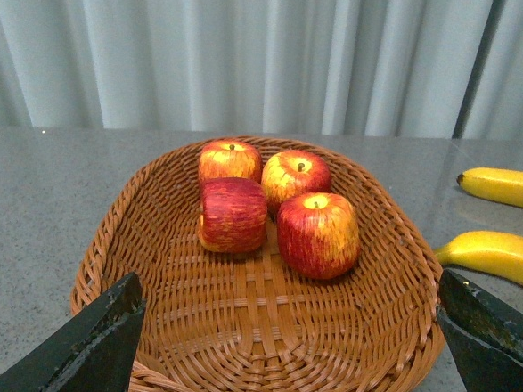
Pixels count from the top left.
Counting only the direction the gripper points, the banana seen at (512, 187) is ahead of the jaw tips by 11.7 in.
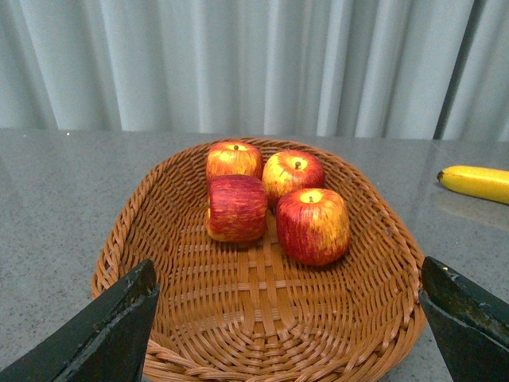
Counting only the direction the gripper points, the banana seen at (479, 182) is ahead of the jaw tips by 11.8 in.
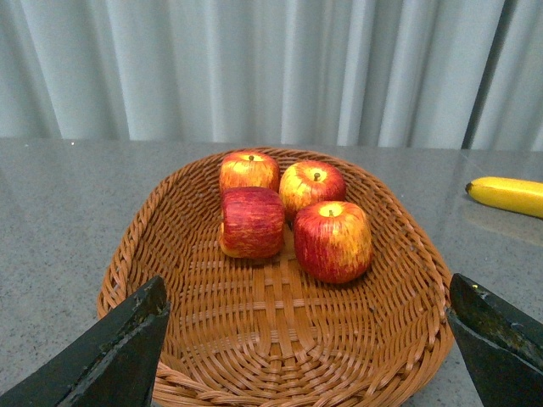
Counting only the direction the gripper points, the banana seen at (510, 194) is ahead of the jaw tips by 11.9 in.
